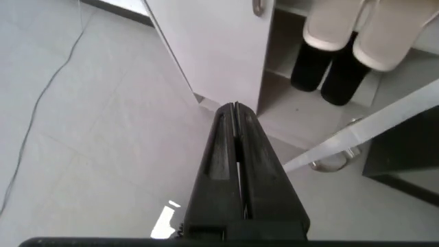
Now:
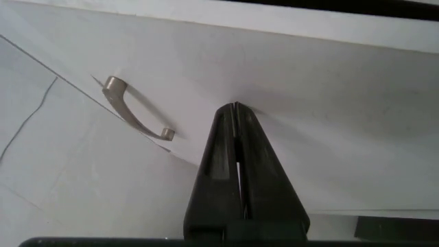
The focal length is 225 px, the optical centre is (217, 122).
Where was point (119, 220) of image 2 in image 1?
[155, 161]
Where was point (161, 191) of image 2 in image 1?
[192, 138]
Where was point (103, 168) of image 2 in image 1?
[136, 117]
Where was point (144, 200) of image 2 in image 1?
[177, 144]
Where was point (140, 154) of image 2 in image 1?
[171, 105]
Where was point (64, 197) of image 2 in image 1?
[101, 141]
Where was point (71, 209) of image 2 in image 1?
[109, 151]
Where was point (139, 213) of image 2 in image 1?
[173, 155]
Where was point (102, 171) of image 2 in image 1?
[136, 120]
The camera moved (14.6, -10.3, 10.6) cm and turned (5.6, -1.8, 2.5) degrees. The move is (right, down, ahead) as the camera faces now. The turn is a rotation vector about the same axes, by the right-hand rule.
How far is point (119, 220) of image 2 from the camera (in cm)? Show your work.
Same point in image 1: (155, 161)
Lens distortion: small
Corrected for the turn = (155, 161) rotated by (-5.6, 1.8, -2.5) degrees = (163, 186)
Shift in x = 163 - 119 = 44 px
Pixels from centre = 163 - 217 = -54 px
Depth = (focal length × move right - pixels from centre × move ahead) / shift = (225 × 14.6 - (-54) × 10.6) / 44 = (3285 - (-572.4)) / 44 = 3857.4 / 44 = 87.7 cm
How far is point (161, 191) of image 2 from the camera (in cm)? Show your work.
Same point in image 1: (192, 138)
Lens distortion: small
Corrected for the turn = (192, 138) rotated by (-5.6, 1.8, -2.5) degrees = (200, 161)
Shift in x = 200 - 161 = 39 px
Pixels from centre = 200 - 217 = -17 px
Depth = (focal length × move right - pixels from centre × move ahead) / shift = (225 × 14.6 - (-17) × 10.6) / 39 = (3285 - (-180.2)) / 39 = 3465.2 / 39 = 88.9 cm
